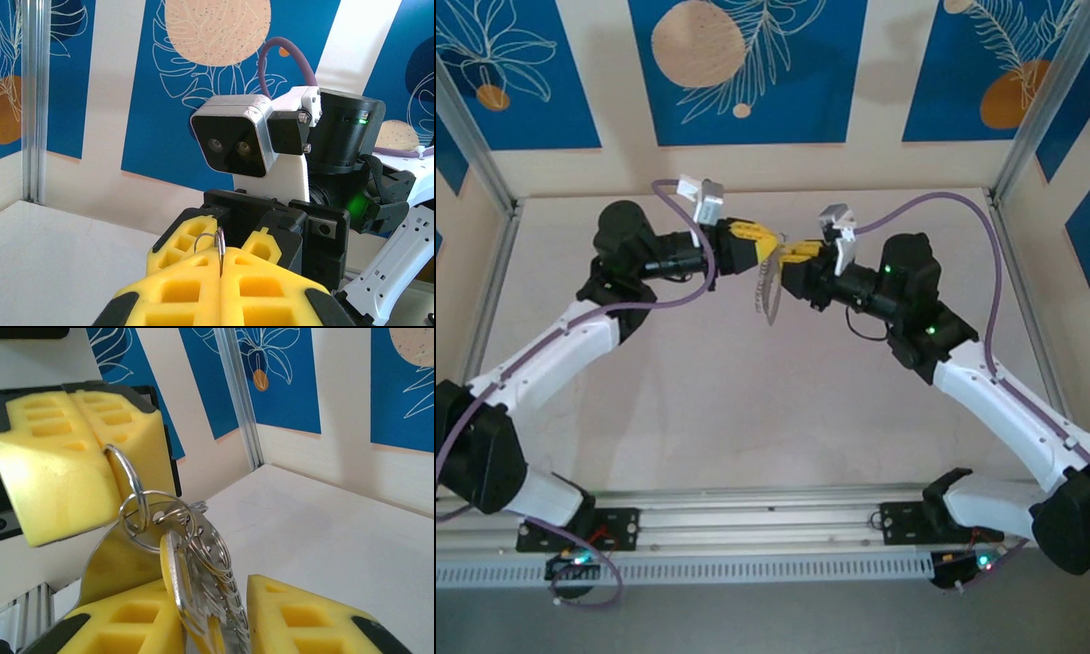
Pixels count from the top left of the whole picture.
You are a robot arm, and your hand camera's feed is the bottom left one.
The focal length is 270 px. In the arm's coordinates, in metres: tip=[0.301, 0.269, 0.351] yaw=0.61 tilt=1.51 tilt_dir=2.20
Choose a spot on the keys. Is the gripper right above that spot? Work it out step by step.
Keys: pixel (175, 576)
Where the gripper would land: (219, 586)
Offset right in the picture ~ -0.004 m
Offset up in the picture ~ -0.017 m (measured in the arm's xy plane; from this camera angle, the point appears above the landing spot)
Picture right, in the arm's axes = (cos(yaw), sin(yaw)) = (cos(0.61), sin(0.61)) = (0.820, 0.573)
Picture up, in the arm's axes = (-sin(yaw), cos(yaw)) = (-0.573, 0.820)
Move = offset right * picture right + offset up * picture up = -0.004 * (0.820, 0.573) + (-0.017) * (-0.573, 0.820) = (0.006, -0.016) m
Goal = tip + move = (0.301, 0.269) + (0.006, -0.016) = (0.307, 0.253) m
Length of the move = sqrt(0.006**2 + (-0.016)**2) = 0.017 m
Lined up (within 0.02 m)? 0.017 < 0.02, so yes
